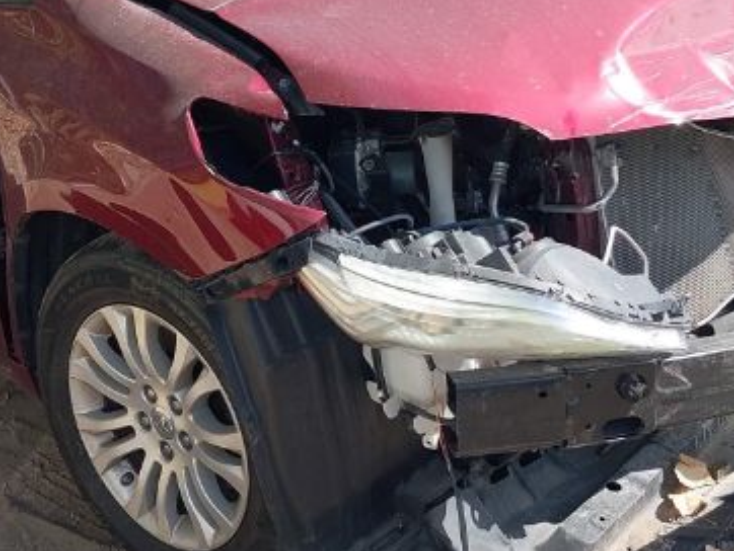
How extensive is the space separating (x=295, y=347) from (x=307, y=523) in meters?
0.39

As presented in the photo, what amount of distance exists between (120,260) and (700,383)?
4.25ft

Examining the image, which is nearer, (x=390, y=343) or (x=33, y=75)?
(x=390, y=343)

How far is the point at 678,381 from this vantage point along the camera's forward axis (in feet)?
9.50

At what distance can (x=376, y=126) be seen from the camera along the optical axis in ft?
10.4

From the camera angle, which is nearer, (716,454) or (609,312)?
(609,312)

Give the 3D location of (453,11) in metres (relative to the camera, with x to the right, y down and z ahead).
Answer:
(0.19, -0.57, 3.10)

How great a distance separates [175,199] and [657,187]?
1059mm

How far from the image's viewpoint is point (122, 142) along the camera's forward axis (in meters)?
3.18

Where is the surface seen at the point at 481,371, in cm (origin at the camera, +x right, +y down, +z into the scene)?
(22, 18, 283)

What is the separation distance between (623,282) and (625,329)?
0.17 meters

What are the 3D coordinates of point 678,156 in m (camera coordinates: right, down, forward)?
(0.69, -0.27, 3.27)

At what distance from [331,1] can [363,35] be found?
0.16 m

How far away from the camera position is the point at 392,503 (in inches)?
129

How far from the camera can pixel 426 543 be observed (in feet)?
10.7

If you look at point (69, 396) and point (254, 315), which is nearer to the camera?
point (254, 315)

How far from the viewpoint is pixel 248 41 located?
10.1 feet

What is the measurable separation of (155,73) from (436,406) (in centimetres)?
92

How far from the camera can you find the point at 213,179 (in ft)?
9.81

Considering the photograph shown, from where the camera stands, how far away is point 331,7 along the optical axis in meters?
3.11

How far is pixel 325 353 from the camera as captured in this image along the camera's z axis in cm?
308
